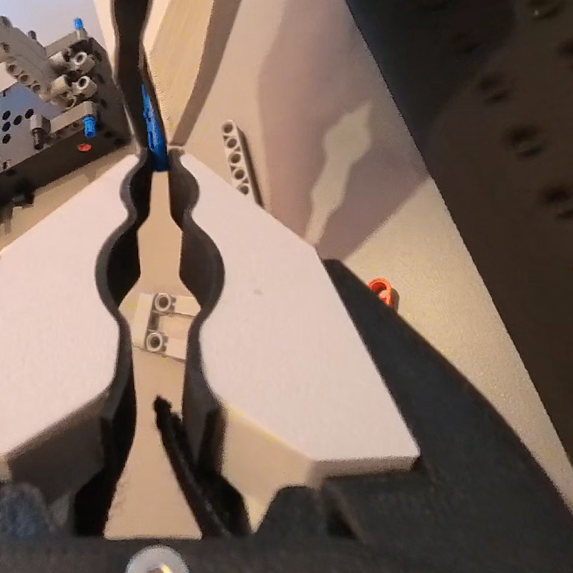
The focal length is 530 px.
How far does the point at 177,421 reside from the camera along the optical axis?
205 millimetres

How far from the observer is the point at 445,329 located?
7.43 inches

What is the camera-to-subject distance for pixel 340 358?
0.082 meters

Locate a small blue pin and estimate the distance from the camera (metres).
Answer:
(150,126), 0.132 metres

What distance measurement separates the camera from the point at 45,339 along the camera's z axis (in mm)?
75

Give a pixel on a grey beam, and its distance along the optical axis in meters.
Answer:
[238,157], 0.225 meters

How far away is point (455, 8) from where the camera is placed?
0.194 m

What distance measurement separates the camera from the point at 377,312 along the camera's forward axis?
0.091 meters

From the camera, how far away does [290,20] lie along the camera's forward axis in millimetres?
237
